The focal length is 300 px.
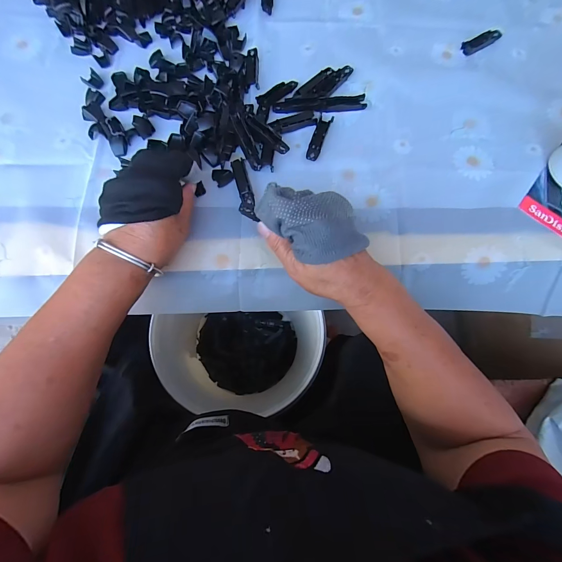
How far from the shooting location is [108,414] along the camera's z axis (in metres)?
0.380

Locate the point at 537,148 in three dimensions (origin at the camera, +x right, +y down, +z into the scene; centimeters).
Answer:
(31.4, -16.2, 37.0)

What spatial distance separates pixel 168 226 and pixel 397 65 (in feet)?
1.214

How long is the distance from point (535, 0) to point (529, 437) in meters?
0.588

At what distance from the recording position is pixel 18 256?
1.080 feet

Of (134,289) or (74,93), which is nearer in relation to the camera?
(134,289)

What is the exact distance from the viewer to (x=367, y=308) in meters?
0.277

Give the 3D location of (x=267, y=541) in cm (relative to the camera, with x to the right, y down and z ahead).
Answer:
(-0.7, 14.6, 17.0)

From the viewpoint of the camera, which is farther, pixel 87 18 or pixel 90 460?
pixel 87 18

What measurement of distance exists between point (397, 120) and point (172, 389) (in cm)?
50.4

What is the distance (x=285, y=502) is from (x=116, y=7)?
605 mm

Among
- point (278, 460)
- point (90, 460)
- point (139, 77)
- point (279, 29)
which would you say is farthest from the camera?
point (279, 29)

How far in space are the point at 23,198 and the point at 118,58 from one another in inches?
8.72

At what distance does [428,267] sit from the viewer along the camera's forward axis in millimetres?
337

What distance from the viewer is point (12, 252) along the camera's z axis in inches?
13.04

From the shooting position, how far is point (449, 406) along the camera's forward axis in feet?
0.881

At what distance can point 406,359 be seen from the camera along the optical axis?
10.96 inches

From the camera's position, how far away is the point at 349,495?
0.656ft

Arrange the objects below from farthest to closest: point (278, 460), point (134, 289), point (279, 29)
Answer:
point (279, 29) → point (134, 289) → point (278, 460)

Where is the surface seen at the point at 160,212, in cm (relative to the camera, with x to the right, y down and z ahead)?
(-10.8, -6.2, 27.2)

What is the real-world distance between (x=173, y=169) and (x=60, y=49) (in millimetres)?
310

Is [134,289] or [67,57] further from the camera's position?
[67,57]

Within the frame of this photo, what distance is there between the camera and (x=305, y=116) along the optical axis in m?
0.373
